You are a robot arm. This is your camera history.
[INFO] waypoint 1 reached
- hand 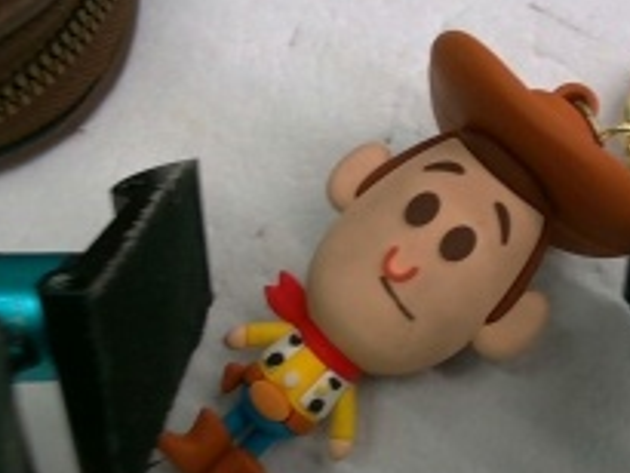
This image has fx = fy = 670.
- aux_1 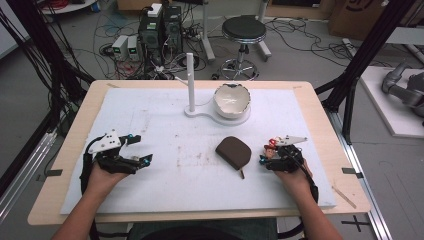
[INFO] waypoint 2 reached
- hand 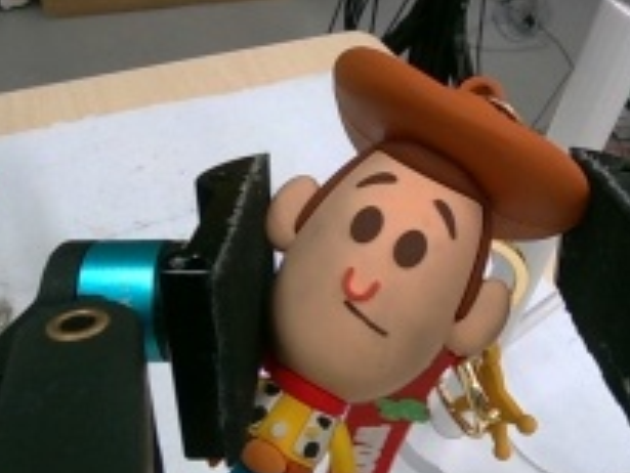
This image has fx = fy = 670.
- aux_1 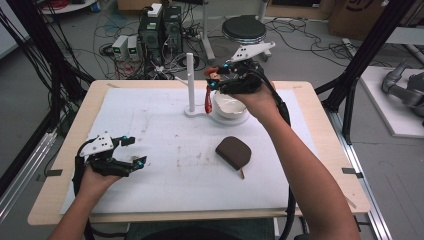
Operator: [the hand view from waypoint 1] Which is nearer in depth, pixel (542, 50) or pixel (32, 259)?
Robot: pixel (32, 259)
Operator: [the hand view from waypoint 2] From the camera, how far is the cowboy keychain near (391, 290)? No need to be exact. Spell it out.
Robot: nine centimetres
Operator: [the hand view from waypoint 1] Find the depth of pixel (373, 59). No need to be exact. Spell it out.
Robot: twelve centimetres
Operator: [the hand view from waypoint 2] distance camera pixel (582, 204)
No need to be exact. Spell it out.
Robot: ten centimetres
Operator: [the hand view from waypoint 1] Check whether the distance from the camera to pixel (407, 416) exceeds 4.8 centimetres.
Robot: yes
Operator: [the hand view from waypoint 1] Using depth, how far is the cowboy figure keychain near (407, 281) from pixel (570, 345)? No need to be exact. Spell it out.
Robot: three centimetres
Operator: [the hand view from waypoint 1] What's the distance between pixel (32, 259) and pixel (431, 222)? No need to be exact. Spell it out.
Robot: five centimetres
